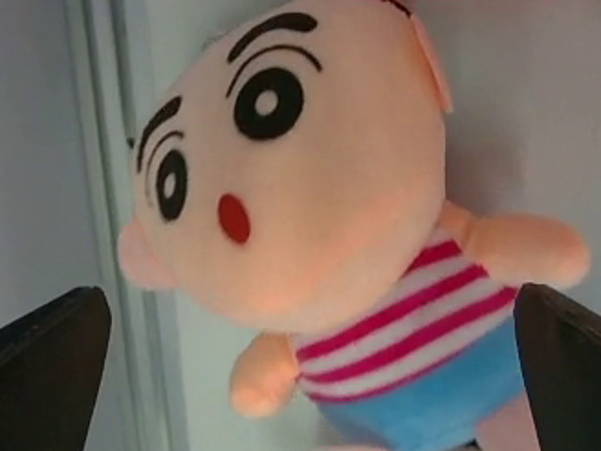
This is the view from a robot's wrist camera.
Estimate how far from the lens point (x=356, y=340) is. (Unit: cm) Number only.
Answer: 22.5
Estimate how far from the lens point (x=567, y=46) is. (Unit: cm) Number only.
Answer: 23.9
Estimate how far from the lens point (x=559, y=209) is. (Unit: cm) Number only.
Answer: 26.0
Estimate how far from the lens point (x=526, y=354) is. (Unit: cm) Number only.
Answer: 14.2
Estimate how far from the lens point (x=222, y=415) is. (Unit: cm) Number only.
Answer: 36.0
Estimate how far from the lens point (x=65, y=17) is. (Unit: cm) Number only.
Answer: 34.4
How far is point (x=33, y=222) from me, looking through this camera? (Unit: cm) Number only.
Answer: 35.7
